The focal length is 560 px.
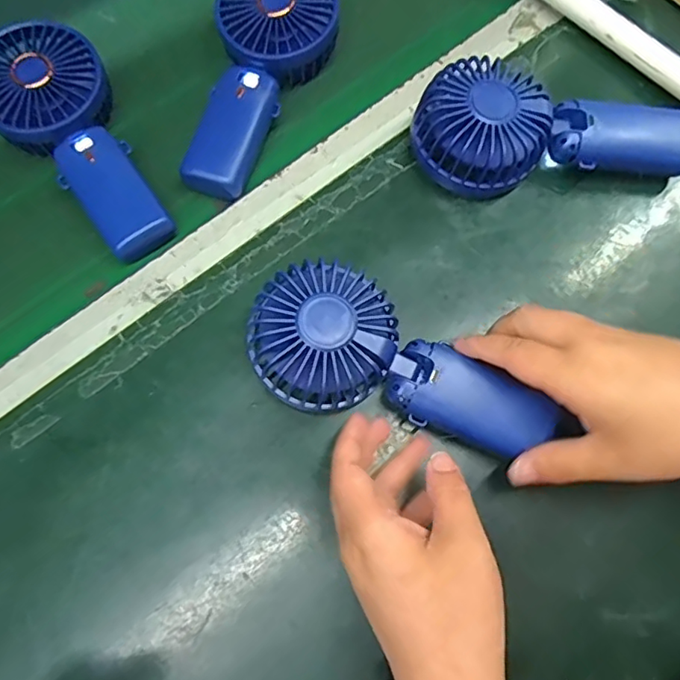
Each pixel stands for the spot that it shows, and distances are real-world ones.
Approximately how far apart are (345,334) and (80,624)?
0.712ft

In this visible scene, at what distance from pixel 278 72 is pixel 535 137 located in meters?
0.183

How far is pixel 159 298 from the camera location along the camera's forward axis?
1.190 feet

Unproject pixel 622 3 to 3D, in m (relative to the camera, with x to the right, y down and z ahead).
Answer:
(0.222, -0.265, 0.443)

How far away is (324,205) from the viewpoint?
37.9 centimetres

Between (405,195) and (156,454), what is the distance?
234 mm

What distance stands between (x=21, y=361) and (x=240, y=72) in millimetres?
245

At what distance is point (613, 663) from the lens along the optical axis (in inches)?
12.24

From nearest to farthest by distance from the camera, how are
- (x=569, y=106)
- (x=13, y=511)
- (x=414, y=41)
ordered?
1. (x=13, y=511)
2. (x=569, y=106)
3. (x=414, y=41)

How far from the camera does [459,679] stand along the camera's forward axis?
0.235 meters

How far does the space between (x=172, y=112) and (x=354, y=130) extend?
5.37 inches

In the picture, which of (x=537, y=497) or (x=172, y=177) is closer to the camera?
(x=537, y=497)

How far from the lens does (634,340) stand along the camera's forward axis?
0.289 meters

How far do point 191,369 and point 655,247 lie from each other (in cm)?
31.8

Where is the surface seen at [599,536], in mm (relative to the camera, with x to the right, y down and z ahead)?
(148, 112, 326)

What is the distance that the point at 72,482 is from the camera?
324 millimetres

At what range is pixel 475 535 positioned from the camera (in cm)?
25.7

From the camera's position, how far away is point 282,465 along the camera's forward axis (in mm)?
335

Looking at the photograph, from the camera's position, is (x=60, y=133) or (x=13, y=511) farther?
(x=60, y=133)

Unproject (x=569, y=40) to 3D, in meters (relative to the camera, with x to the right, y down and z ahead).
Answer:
(0.174, -0.227, 0.426)

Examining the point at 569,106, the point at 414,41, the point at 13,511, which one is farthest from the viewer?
the point at 414,41

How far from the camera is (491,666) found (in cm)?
24.0

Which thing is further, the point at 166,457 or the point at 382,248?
the point at 382,248
